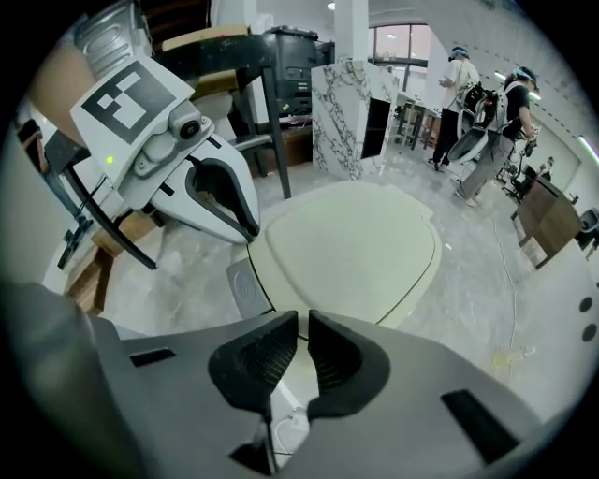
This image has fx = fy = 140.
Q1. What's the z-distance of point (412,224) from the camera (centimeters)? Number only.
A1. 15.5

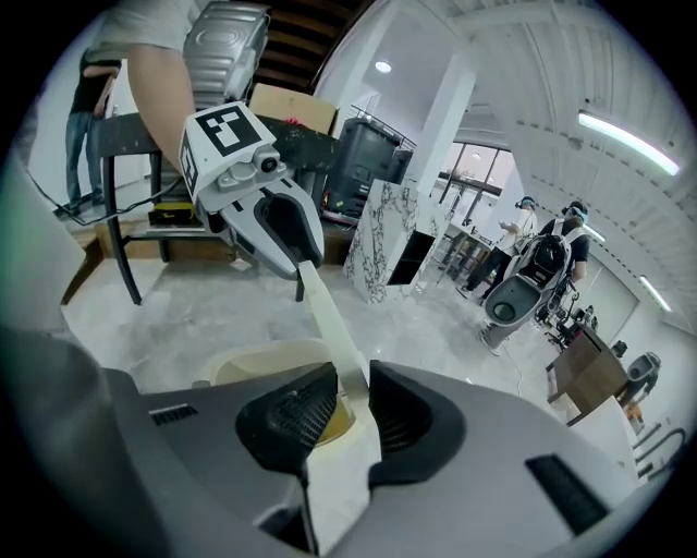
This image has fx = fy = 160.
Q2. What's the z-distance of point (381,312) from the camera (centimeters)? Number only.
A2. 120.3

